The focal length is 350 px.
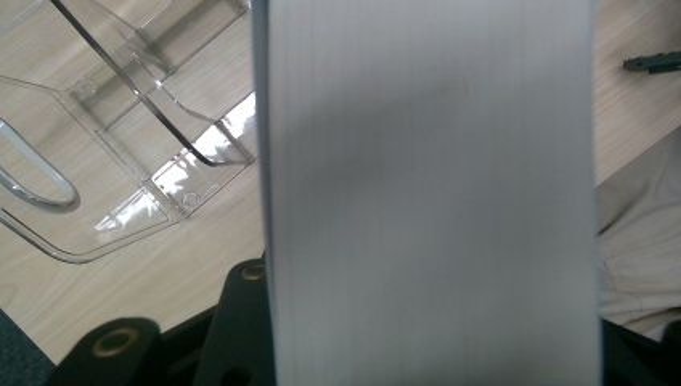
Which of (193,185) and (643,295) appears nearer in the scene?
(193,185)

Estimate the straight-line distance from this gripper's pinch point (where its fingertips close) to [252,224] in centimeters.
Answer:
22.3

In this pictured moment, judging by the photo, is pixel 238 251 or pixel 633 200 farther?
pixel 633 200

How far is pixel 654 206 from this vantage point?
15.79 inches

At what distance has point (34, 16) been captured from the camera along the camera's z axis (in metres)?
0.283

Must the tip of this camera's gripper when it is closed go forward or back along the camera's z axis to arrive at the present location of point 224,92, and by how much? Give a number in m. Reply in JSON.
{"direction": "forward", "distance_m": 0.189}

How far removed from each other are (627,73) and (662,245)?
22.3cm

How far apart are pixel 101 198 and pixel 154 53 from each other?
134 mm

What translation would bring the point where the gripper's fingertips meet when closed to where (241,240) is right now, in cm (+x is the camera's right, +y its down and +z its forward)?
(-10.0, 3.6, 20.5)

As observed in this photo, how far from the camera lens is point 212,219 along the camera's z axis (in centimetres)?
31.4

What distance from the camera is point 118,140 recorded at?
300mm

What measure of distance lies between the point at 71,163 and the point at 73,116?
1.57 inches

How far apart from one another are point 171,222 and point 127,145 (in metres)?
0.076

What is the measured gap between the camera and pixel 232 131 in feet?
1.004

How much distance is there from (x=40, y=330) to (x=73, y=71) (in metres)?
0.233

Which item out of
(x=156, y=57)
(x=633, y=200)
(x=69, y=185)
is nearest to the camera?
(x=69, y=185)

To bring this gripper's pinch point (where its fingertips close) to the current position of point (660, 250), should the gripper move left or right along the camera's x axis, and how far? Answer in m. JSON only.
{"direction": "right", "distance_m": 0.370}

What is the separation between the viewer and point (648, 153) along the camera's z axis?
0.389 metres

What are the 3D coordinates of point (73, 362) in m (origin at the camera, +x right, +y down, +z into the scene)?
(-0.047, 0.030, 0.061)

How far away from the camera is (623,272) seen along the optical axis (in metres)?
0.423

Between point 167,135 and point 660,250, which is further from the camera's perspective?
point 660,250

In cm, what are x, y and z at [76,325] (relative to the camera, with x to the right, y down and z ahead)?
(-24.2, 12.1, 31.6)

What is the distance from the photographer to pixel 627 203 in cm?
40.2

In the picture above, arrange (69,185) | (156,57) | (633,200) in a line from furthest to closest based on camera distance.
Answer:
(633,200) → (156,57) → (69,185)

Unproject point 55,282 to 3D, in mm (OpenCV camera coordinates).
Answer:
(-256, 80, 310)

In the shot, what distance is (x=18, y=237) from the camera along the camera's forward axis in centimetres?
30.3

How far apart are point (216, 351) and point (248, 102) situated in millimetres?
271
